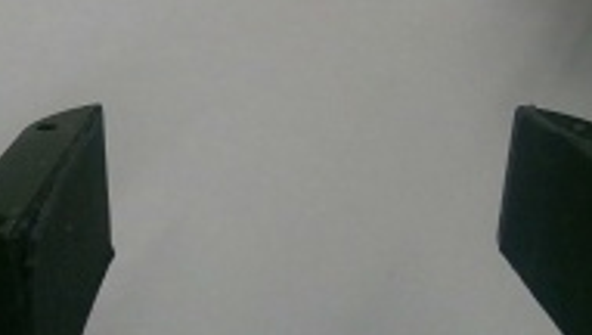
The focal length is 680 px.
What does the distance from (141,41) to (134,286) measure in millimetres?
78

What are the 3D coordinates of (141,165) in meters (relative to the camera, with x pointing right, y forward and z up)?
(-0.044, 0.188, 0.001)

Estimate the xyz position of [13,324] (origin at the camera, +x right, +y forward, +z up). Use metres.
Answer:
(-0.031, 0.071, -0.017)

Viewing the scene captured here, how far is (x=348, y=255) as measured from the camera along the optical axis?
0.702 ft

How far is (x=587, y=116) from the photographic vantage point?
12.71 inches

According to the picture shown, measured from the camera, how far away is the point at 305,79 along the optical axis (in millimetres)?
237

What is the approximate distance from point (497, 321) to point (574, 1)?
205mm

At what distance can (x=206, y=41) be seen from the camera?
0.723ft

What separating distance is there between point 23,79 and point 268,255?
0.281 ft

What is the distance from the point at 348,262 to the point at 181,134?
6.5cm

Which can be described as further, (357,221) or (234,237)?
(357,221)

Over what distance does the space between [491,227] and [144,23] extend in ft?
0.475

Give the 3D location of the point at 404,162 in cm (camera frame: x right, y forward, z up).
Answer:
(3.8, 24.6, 0.2)

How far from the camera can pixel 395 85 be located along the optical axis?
0.855ft

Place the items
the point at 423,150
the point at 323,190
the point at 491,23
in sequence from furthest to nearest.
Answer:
1. the point at 491,23
2. the point at 423,150
3. the point at 323,190

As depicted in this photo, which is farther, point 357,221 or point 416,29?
point 416,29

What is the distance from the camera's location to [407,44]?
275mm

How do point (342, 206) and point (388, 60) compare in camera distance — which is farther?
point (388, 60)

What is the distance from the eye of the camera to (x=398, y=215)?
23.3 cm

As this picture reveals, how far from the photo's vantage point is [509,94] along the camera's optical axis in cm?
29.8

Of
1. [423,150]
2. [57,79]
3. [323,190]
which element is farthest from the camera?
[423,150]

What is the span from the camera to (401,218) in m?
0.233

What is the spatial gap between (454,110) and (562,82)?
0.268 feet
